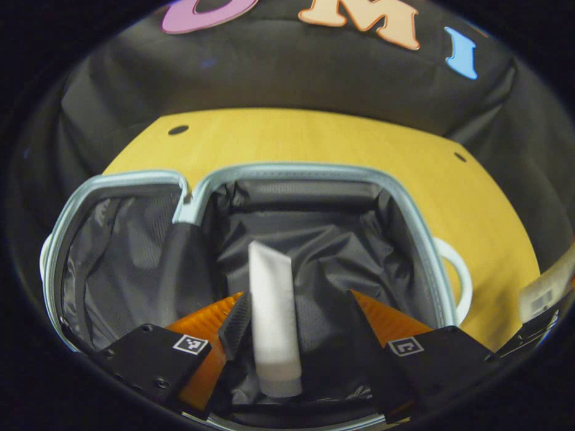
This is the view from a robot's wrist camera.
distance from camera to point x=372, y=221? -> 23.2 cm
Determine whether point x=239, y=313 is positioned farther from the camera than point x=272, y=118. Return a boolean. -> False
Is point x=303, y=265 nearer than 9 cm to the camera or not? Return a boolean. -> False
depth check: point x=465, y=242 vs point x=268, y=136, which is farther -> Point x=268, y=136
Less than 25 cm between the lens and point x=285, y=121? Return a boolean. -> False
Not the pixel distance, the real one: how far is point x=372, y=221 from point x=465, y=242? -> 21.3 cm
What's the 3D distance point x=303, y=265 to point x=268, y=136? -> 31.6 cm
